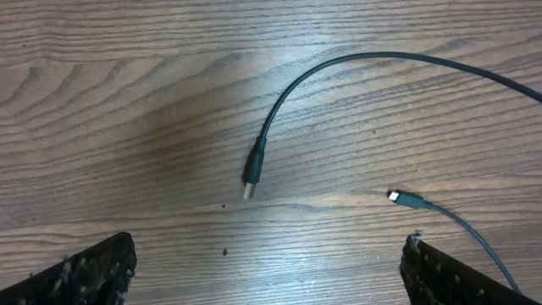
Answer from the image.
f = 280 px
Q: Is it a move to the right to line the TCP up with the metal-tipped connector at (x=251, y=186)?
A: nope
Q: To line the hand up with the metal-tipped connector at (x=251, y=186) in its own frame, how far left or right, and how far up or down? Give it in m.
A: left: 0.017m; down: 0.054m
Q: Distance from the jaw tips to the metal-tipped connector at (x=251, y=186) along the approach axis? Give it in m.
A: 0.123m
